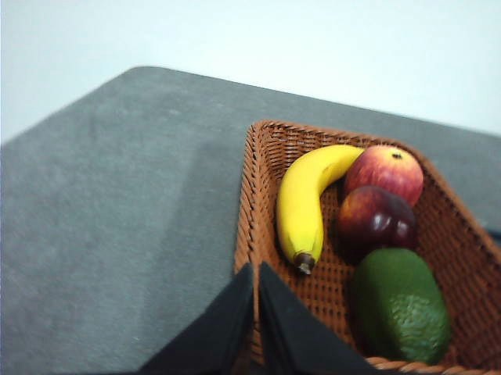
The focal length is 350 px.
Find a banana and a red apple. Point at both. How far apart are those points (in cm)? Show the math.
Banana: at (304, 198), depth ~ 29.3 cm
Red apple: at (384, 173), depth ~ 31.7 cm
Gap across the image ~ 7.8 cm
Depth gap = 31.7 - 29.3 = 2.4 cm
Total distance = sqrt(gap across the image**2 + depth gap**2) = sqrt(7.8**2 + 2.4**2) = 8.2 cm
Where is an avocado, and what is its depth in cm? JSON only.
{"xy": [401, 305], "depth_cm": 20.7}
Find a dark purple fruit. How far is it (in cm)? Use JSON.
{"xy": [376, 219], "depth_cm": 27.2}
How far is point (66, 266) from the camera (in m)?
0.252
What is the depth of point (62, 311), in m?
0.223
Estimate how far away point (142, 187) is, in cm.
34.7
